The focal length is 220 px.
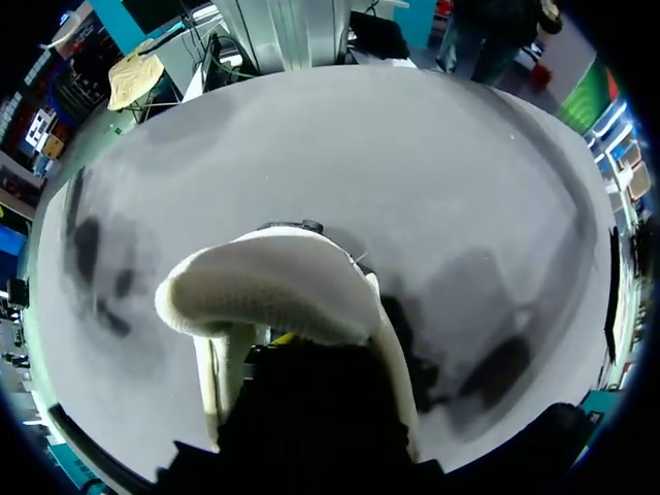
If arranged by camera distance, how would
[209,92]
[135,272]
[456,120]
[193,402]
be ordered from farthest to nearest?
[209,92] → [456,120] → [135,272] → [193,402]

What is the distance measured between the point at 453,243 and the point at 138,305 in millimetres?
284

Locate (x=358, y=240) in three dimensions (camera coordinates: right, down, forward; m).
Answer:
(0.026, -0.004, 0.154)

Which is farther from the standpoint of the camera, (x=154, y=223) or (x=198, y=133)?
(x=198, y=133)

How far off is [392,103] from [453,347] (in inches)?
9.32

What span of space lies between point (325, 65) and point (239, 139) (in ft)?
1.666

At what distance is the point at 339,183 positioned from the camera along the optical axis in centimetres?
16.5

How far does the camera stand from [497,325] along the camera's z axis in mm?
131

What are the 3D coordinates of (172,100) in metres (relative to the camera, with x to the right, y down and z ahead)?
(-1.291, -1.268, 1.233)

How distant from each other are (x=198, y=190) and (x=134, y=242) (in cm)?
9.4

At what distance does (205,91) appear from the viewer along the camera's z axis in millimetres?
491

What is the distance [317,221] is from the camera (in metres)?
0.158

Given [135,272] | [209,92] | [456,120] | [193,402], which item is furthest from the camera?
[209,92]

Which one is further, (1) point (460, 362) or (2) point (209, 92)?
(2) point (209, 92)

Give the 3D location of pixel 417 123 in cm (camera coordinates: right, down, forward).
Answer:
(9.6, -12.5, 18.0)

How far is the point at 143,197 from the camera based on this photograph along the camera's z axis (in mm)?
176

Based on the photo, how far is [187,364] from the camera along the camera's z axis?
135mm

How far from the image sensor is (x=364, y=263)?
15.0 centimetres

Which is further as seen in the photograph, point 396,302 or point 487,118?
point 487,118

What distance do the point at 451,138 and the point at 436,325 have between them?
0.586 feet

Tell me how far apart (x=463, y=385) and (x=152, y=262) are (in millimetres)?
291

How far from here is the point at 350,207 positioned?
0.160 meters

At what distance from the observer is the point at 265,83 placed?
206mm
